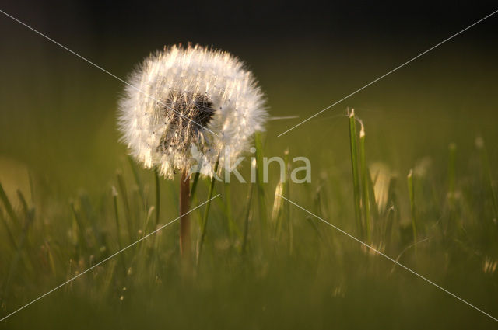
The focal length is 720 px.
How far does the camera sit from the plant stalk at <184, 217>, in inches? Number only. 8.7
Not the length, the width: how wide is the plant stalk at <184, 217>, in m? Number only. 0.003
